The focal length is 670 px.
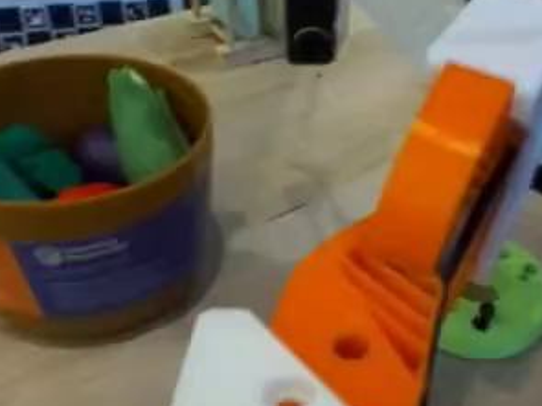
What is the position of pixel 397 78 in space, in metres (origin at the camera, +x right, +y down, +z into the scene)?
(0.114, -0.113, 0.596)

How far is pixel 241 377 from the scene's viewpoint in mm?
161

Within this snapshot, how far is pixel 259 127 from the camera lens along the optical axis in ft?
1.735

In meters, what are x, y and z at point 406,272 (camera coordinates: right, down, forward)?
(0.031, 0.016, 0.149)

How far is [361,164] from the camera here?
48.9 centimetres

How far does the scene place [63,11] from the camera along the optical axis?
1.554 meters

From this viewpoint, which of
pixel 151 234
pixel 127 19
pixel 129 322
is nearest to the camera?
pixel 151 234

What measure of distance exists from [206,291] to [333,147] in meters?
0.171

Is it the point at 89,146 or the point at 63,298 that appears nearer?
the point at 63,298

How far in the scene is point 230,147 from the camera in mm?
505

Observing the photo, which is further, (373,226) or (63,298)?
(63,298)

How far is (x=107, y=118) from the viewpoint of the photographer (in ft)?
1.370

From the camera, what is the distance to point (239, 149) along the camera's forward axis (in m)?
0.503

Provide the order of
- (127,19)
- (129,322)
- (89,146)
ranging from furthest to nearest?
(127,19), (89,146), (129,322)

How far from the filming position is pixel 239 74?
597mm

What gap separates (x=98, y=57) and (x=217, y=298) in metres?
0.152

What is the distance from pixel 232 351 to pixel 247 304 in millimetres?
214

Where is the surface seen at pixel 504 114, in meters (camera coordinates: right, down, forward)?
(0.057, -0.022, 0.157)

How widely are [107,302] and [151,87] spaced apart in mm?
125

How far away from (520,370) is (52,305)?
0.237 meters

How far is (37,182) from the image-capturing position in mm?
356

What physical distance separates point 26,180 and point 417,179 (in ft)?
0.839
